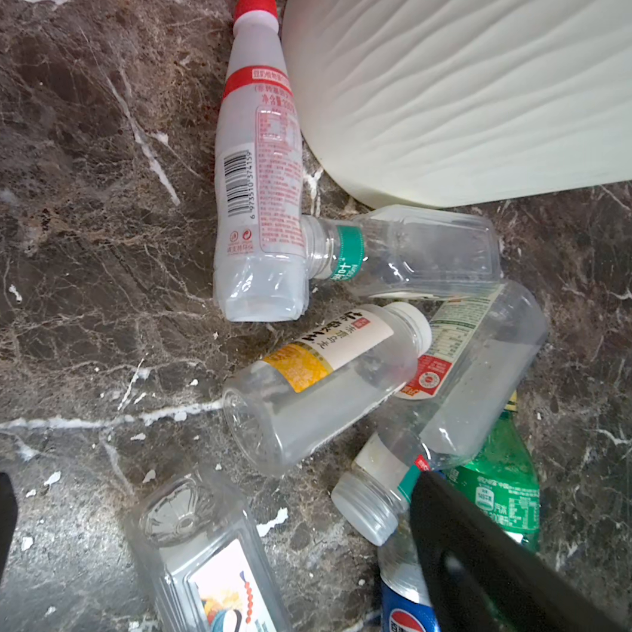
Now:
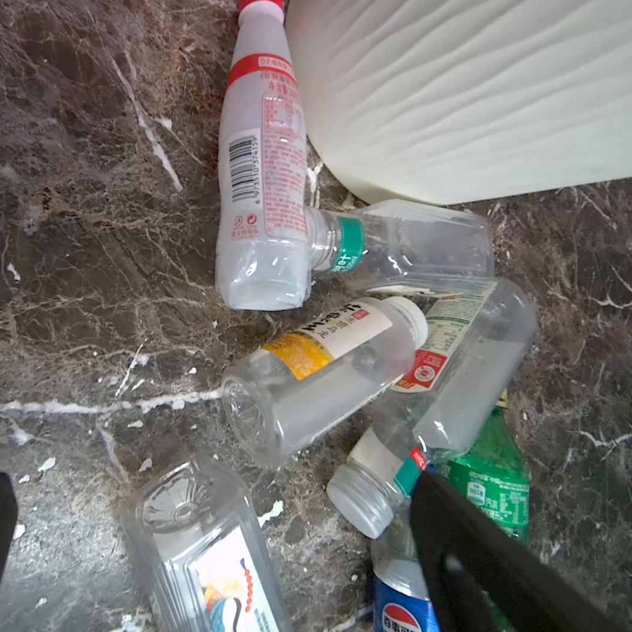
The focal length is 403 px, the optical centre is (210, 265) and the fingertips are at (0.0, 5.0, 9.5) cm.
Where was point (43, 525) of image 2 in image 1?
[50, 537]
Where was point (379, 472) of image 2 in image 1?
[383, 480]
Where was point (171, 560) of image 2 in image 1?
[170, 574]
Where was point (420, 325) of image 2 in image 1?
[423, 331]
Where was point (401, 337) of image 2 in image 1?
[403, 344]
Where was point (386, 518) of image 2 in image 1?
[390, 525]
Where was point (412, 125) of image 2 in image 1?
[410, 132]
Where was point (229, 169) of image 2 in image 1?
[225, 184]
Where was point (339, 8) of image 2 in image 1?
[334, 14]
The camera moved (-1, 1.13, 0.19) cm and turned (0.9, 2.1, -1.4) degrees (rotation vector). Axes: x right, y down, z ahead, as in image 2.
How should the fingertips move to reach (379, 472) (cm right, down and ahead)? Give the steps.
Match in image 1: (383, 480)
Lens distortion: small
Corrected for the turn = (383, 480) rotated by (-0.9, -2.1, 1.4) degrees = (362, 489)
Shift in x = 362 - 379 = -17 px
Pixels from centre = 362 - 210 = 152 px
Depth = (focal length · move right - pixels from centre · move ahead) / shift = (403 · (-1) - 152 · 0.19) / (-17) = (-403 - 28.88) / (-17) = -431.88 / (-17) = 25.4 cm
Right of the camera ≈ 10.7 cm
Down from the camera ≈ 12.3 cm
Offset = (right, down, depth) - fingertips = (10.7, 12.3, 25.4) - (0.0, 5.0, 9.5) = (10.7, 7.3, 15.9) cm
Is that point where the fingertips would close? no
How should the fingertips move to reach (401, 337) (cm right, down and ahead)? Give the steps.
Match in image 1: (403, 344)
Lens distortion: small
Corrected for the turn = (403, 344) rotated by (-0.9, -2.1, 1.4) degrees = (384, 354)
Shift in x = 384 - 401 = -17 px
Pixels from centre = 384 - 210 = 174 px
Depth = (focal length · move right - pixels from centre · move ahead) / shift = (403 · (-1) - 174 · 0.19) / (-17) = (-403 - 33.06) / (-17) = -436.06 / (-17) = 25.7 cm
Right of the camera ≈ 12.1 cm
Down from the camera ≈ 4.3 cm
Offset = (right, down, depth) - fingertips = (12.1, 4.3, 25.7) - (0.0, 5.0, 9.5) = (12.1, -0.7, 16.2) cm
Is that point where the fingertips would close? no
